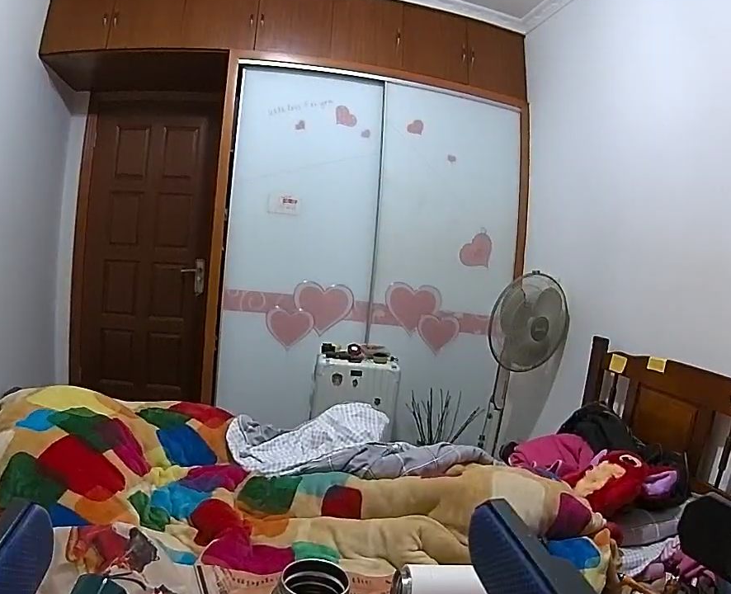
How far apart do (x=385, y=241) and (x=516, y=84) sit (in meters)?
1.225

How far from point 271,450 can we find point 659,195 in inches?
63.27

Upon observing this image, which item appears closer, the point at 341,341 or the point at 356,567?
the point at 356,567

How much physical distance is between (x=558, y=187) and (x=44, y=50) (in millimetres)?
2673

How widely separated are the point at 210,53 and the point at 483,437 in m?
2.331

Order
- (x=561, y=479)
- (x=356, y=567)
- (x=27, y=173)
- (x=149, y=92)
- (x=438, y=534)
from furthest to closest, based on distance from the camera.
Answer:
(x=149, y=92), (x=27, y=173), (x=561, y=479), (x=438, y=534), (x=356, y=567)

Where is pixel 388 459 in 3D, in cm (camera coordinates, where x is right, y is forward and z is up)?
(5.8, 110.3, -36.0)

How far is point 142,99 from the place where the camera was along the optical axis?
9.098 feet

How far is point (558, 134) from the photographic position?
2338 mm

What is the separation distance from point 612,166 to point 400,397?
4.946ft

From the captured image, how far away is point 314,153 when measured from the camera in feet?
7.919

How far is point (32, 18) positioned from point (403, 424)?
2832 mm

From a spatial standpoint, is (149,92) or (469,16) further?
(149,92)

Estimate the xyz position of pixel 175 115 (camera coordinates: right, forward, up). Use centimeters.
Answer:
(-110.6, 282.2, 114.8)

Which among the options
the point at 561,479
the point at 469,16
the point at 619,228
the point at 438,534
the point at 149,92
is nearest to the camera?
the point at 438,534

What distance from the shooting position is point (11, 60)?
1.750 metres

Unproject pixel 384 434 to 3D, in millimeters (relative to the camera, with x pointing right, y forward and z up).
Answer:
(59, 1403, -384)

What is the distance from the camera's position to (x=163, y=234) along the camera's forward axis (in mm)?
2838

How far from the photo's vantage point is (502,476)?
976 millimetres

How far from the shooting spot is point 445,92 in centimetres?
253.9

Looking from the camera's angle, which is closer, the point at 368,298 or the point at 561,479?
the point at 561,479

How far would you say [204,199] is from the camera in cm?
287.5

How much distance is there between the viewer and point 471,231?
8.516 ft
